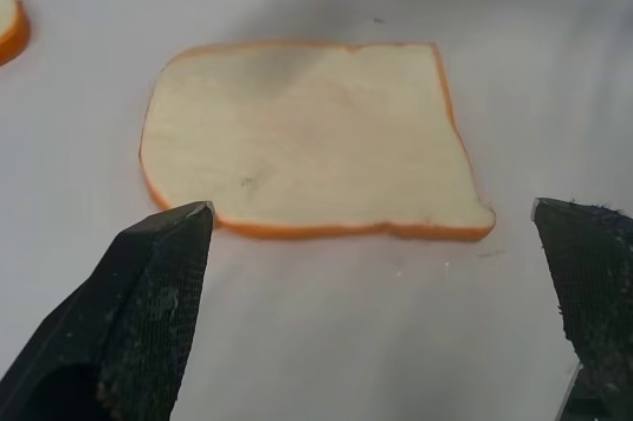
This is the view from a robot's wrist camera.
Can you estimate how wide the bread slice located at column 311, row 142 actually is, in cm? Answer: Just about 13.4 centimeters.
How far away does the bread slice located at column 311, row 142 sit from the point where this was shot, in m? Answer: I'd say 0.197 meters.
